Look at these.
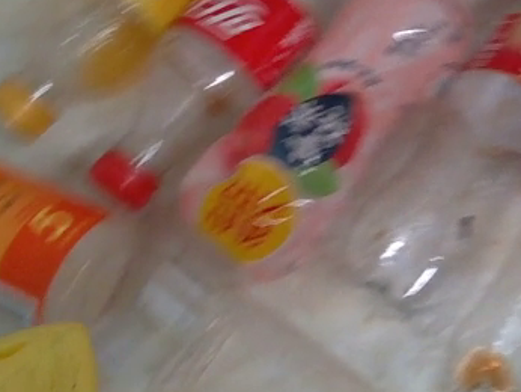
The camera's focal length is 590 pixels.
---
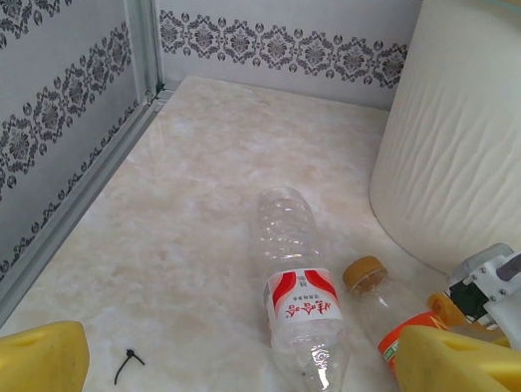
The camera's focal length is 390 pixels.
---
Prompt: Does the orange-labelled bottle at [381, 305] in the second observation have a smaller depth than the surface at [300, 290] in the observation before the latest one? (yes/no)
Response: No

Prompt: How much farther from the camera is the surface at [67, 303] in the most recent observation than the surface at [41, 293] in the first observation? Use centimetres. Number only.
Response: 11.2

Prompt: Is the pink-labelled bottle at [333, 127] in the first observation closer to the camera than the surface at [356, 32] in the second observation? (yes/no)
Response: Yes

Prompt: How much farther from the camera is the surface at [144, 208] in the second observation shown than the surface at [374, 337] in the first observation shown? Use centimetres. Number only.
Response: 16.3

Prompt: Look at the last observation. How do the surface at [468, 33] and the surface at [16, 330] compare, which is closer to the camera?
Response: surface at [468, 33]

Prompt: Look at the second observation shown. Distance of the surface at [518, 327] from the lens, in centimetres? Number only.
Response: 21.9

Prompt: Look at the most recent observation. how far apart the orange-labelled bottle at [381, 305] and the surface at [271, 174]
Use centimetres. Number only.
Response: 22.5

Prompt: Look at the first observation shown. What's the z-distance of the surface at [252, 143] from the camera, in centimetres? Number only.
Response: 25.7

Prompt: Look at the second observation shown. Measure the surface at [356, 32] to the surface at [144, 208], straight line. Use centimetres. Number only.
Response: 39.7

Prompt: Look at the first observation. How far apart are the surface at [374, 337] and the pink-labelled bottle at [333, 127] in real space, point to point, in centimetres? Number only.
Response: 10.8

